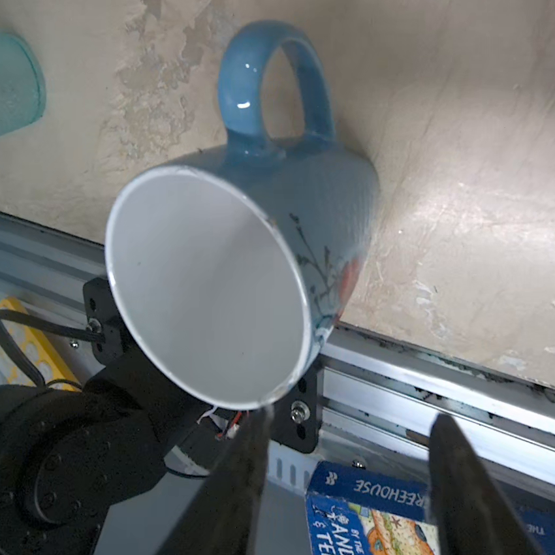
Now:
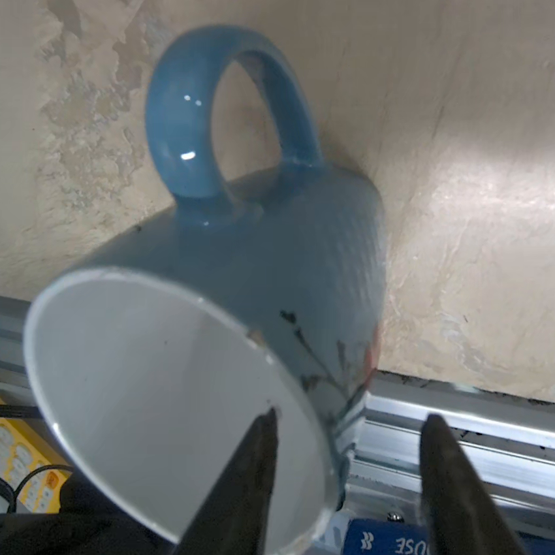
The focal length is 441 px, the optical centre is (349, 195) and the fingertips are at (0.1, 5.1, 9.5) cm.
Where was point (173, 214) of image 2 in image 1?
[224, 145]
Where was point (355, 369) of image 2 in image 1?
[335, 271]
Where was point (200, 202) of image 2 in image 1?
[246, 137]
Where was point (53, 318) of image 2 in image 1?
[135, 200]
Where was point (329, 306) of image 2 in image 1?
[324, 224]
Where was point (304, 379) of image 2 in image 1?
[299, 257]
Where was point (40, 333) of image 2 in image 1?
[122, 213]
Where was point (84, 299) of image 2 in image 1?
[162, 188]
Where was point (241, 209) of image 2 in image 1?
[272, 149]
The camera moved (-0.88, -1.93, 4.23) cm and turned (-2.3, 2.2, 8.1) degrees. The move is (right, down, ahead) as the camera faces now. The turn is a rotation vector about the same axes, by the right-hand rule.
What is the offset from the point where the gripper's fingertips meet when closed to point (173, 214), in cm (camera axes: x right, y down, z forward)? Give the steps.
In image 1: (224, 145)
Lens distortion: small, but non-square pixels can throw off triangulation
Depth ≈ 10.4 cm
Right of the camera = (x − centre x) × depth / focal length = (173 − 349) × 10.4 / 441 = -4.2 cm
Down from the camera = (y − centre y) × depth / focal length = (214 − 195) × 10.4 / 441 = 0.4 cm
From the fingertips = (right, down, depth) − fingertips = (-4.2, 0.4, 10.4) − (0.1, 5.1, 9.5) = (-4.3, -4.7, 0.9) cm
Between the fingers? no
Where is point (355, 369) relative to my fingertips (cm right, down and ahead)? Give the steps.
In image 1: (335, 271)
Lens distortion: small
With the camera's turn undone = (335, 271) rotated by (2.3, -2.2, -8.1) degrees = (328, 255)
Disparity in y = 255 − 369 = -114 px
Pixels from centre = 255 − 195 = 60 px
Depth = (focal length × move down − pixels from centre × move ahead) / disparity = (441 × (-1.93) − 60 × 4.23) / (-114) = (-851.13 − 253.8) / (-114) = -1104.93 / (-114) = 9.7 cm
Right of the camera ≈ 0.1 cm
Down from the camera ≈ 3.6 cm
From the fingertips = (right, down, depth) − fingertips = (0.1, 3.6, 9.7) − (0.1, 5.1, 9.5) = (0.0, -1.5, 0.2) cm
Between the fingers? maybe
